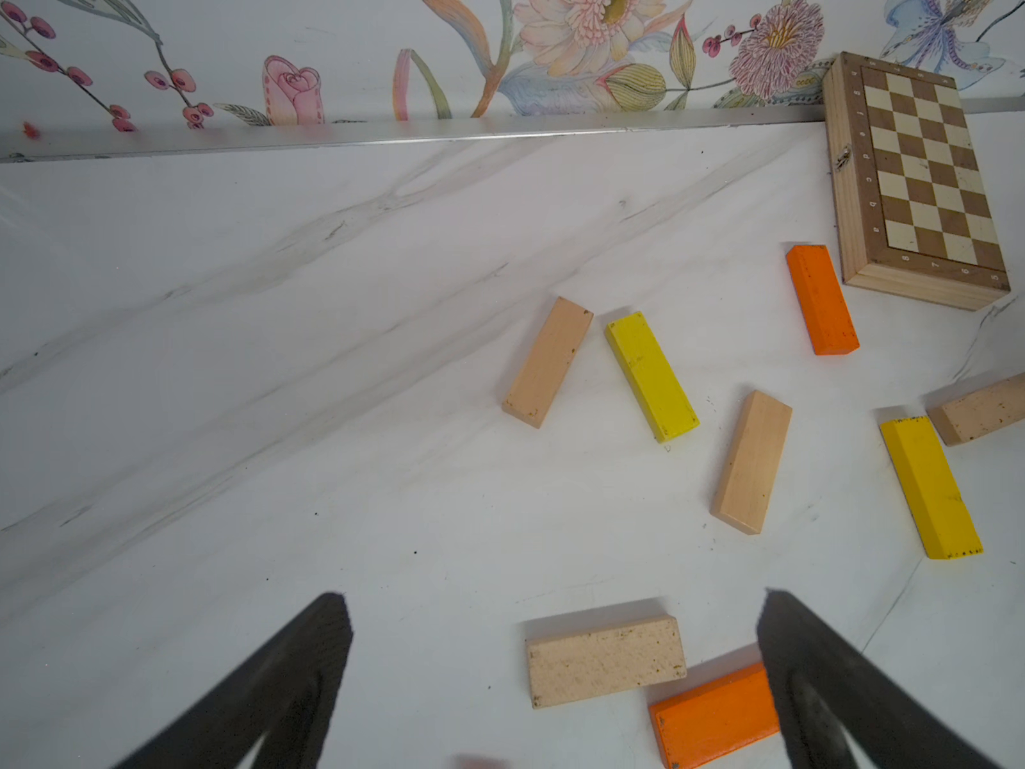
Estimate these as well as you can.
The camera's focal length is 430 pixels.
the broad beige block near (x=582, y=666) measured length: 3.4 inches.
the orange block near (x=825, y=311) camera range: 13.3 inches.
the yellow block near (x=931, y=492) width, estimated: 1.4 inches.
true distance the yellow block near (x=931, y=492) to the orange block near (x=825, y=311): 5.4 inches.
